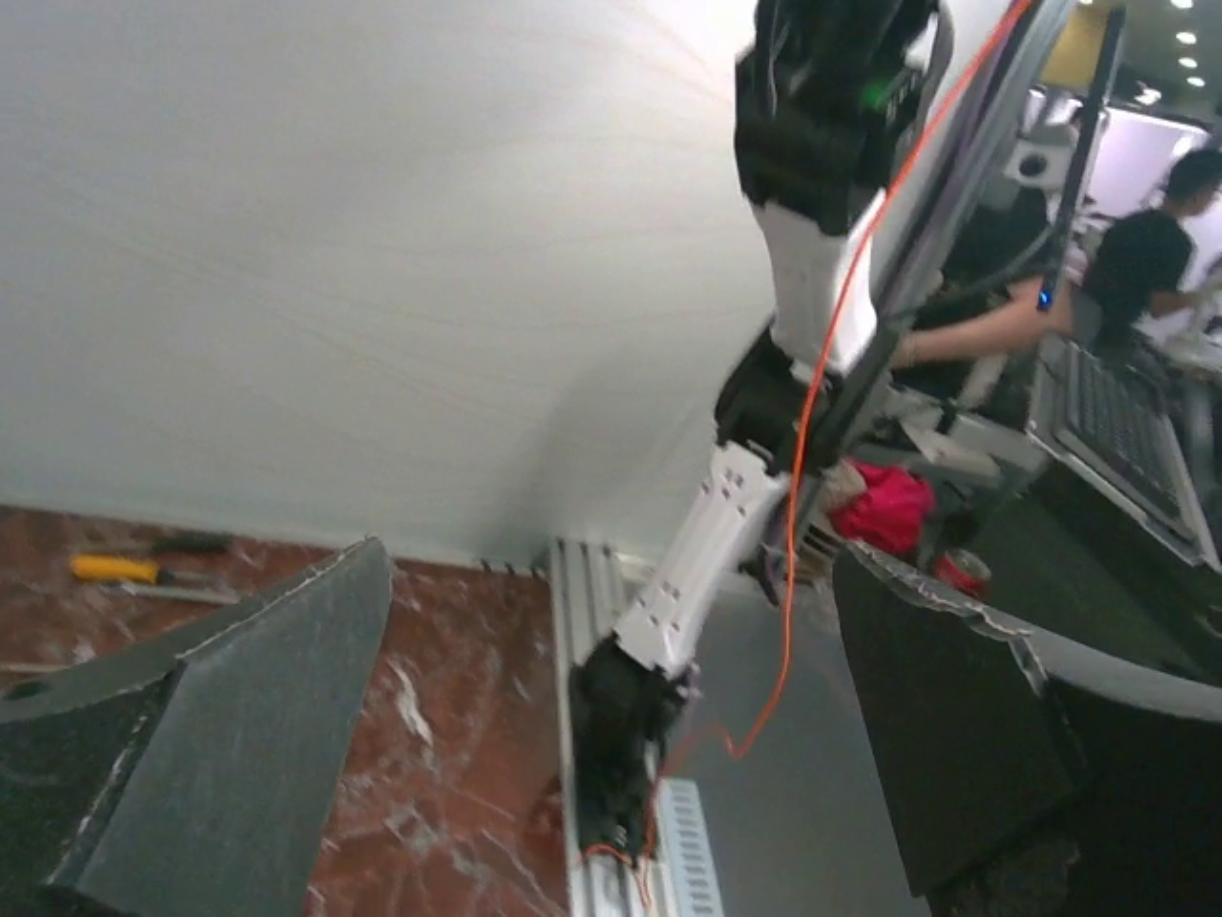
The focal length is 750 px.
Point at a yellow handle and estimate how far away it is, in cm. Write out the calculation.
Pixel: (96, 568)
Opposite edges: (71, 566), (158, 571)
Apparent size = √((158 - 71)² + (571 - 566)²) = 87 px
Physical size ≈ 7.8 cm
Distance from the camera = focal length · physical size / apparent size = 750 · 7.8 / 87 = 67.2 cm
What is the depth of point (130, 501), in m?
0.807
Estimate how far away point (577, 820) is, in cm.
63.4
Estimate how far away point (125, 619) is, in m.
0.684
